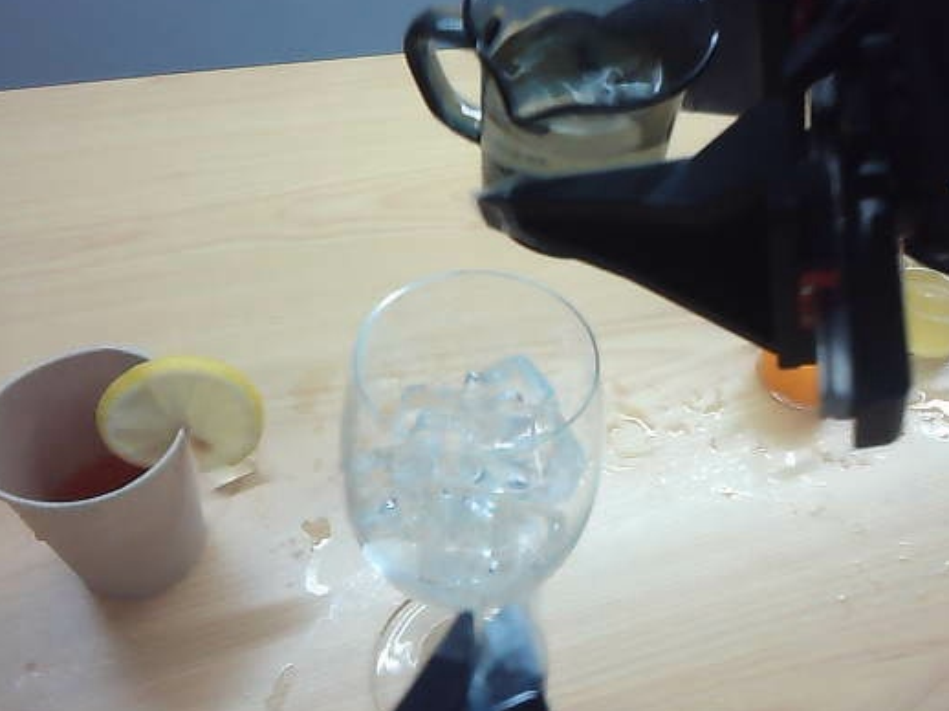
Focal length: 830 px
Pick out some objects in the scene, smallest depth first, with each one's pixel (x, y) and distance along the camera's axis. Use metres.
ice cube: [392, 517], 0.236 m
ice cube: [455, 546], 0.238 m
ice cube: [515, 471], 0.245 m
lemon slice: [138, 416], 0.317 m

